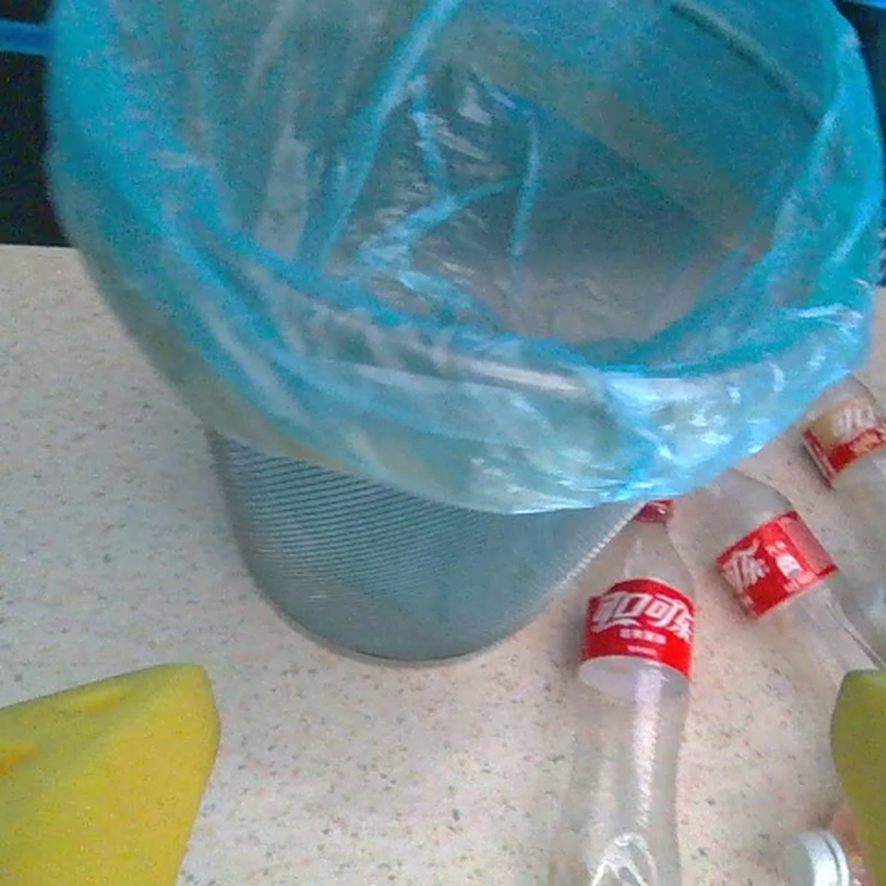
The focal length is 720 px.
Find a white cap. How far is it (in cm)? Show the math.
Position in the image: (813, 857)
Endpoints: (783, 858), (844, 858)
Span in pixels = 844 - 783 = 61 px
Real span ~ 2.9 cm
Distance = focal length * real span / span in pixels = 720 * 2.9 / 61 = 34.2 cm
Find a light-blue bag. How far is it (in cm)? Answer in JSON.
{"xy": [514, 257], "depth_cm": 42.1}
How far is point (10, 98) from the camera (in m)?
0.420
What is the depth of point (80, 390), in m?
0.446
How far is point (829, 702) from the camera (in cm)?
45.5
